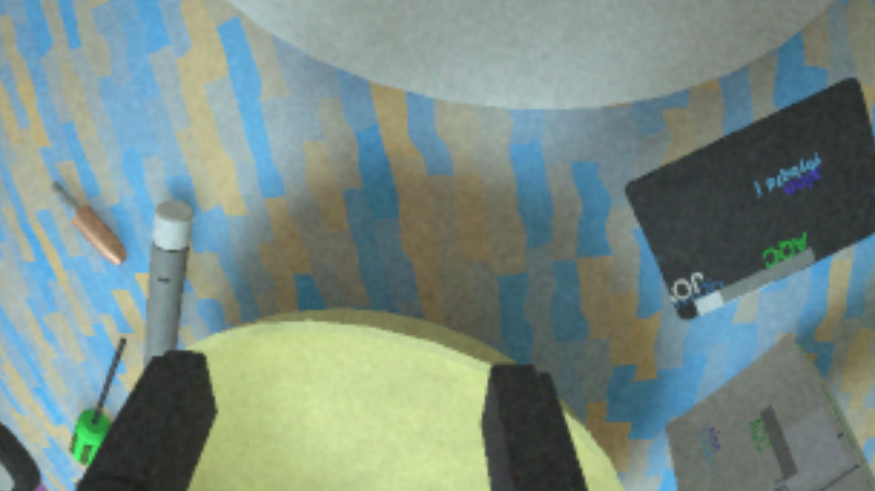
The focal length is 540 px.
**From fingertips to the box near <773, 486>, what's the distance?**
approx 12.9 centimeters

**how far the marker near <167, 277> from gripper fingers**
It's 10.6 centimeters.

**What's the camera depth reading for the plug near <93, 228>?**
18.8 centimeters.

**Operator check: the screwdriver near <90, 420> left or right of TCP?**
From what I can see, left.

